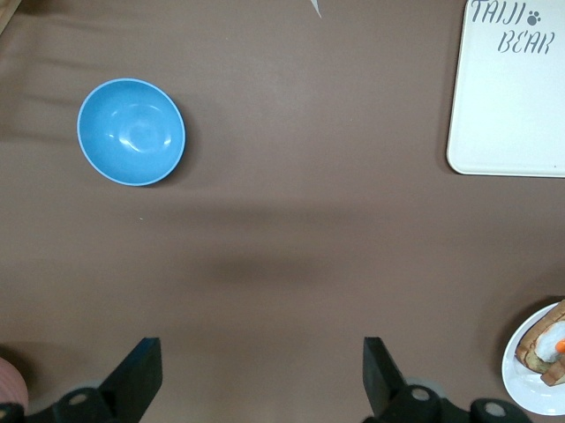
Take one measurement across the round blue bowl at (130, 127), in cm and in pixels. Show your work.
Real size ≈ 13.5 cm
Edges: (131, 78), (131, 185)
Size in the image = 185 − 78 = 107 px
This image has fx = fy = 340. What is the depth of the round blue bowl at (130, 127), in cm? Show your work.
Depth = focal length × real size ÷ size in the image = 340 × 13.5 ÷ 107 = 42.9 cm
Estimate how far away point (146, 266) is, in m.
0.526
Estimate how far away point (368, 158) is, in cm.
51.5
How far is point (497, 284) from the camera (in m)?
0.575
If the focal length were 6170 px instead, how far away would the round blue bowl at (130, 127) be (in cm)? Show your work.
Depth = focal length × real size ÷ size in the image = 6170 × 13.5 ÷ 107 = 778.5 cm
